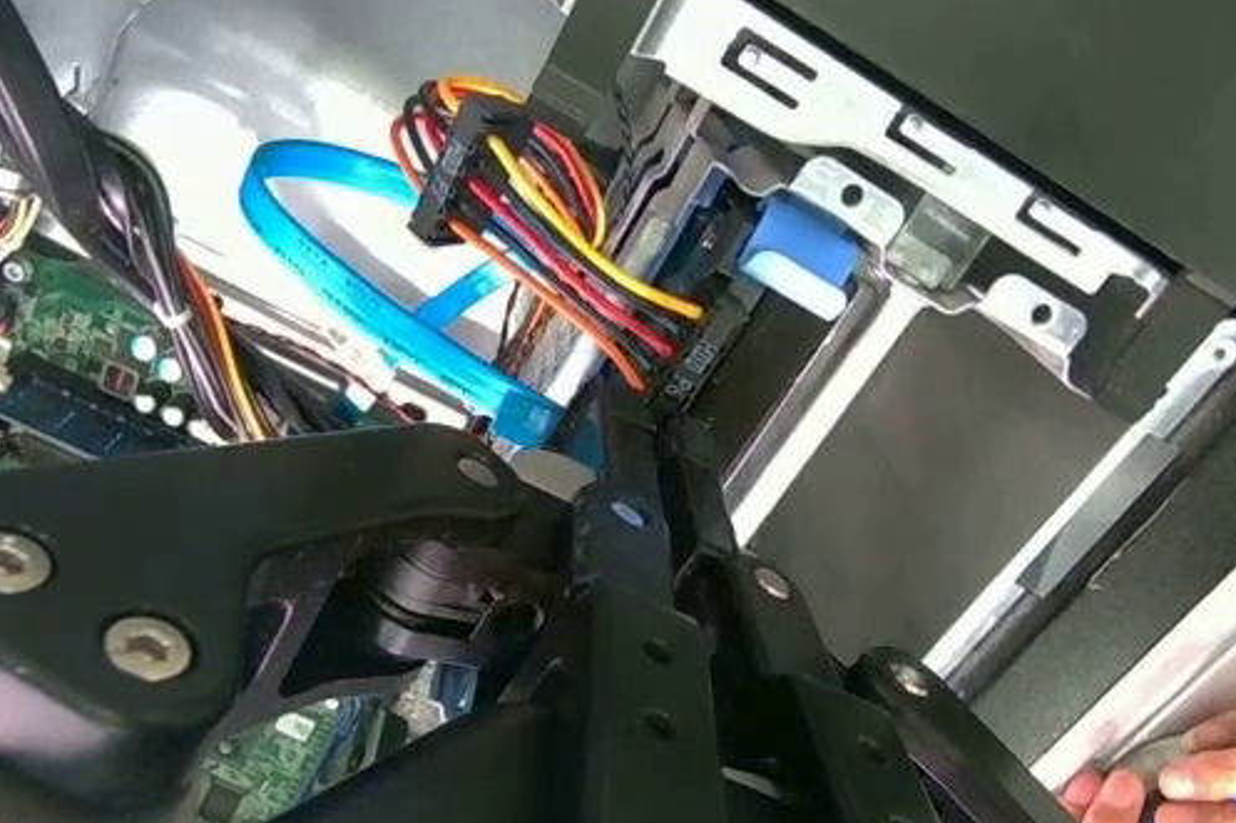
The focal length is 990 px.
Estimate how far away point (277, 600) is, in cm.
9.0
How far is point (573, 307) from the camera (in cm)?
15.8
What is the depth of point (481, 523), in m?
0.11
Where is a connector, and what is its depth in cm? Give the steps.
Position in the image: (486, 118)
Edges: (435, 243), (506, 101)
Size in pixels = sqrt((506 - 435)^2 + (243 - 101)^2) = 159 px
Real size: about 2.5 cm
Depth = focal length * real size / size in pixels = 990 * 2.5 / 159 = 15.6 cm
